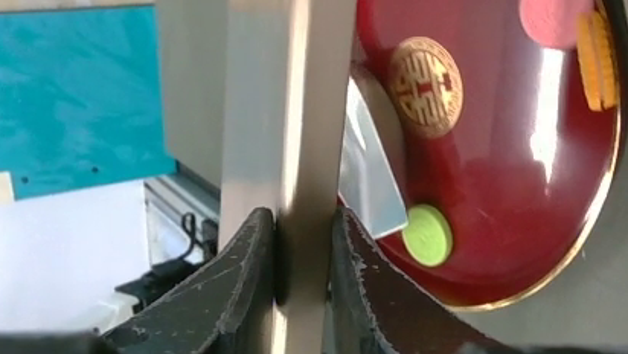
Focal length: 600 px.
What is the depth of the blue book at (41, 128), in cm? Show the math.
True span ≈ 23.3 cm
Endpoints: (21, 13), (53, 193)
Apparent span = sqrt((53 - 21)^2 + (193 - 13)^2) = 183 px
Depth = focal length * true span / apparent span = 600 * 23.3 / 183 = 76.4 cm
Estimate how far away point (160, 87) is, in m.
0.813
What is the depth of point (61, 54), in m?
0.753
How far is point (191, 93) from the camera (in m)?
0.738
